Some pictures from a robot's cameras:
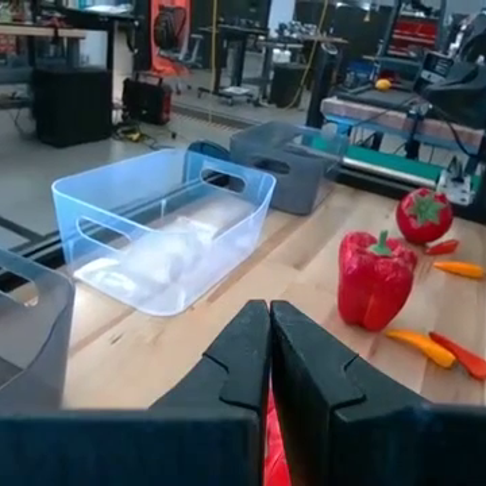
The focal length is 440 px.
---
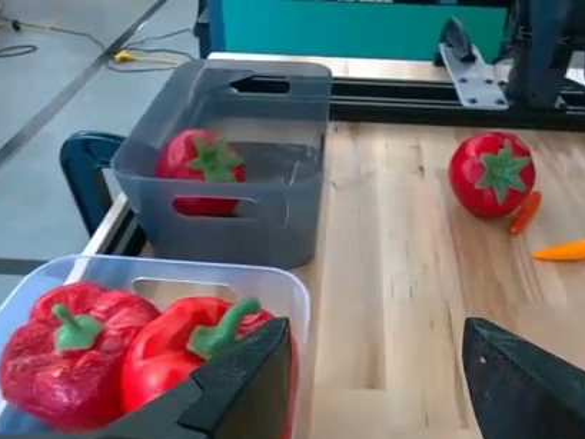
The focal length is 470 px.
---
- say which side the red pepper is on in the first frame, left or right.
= right
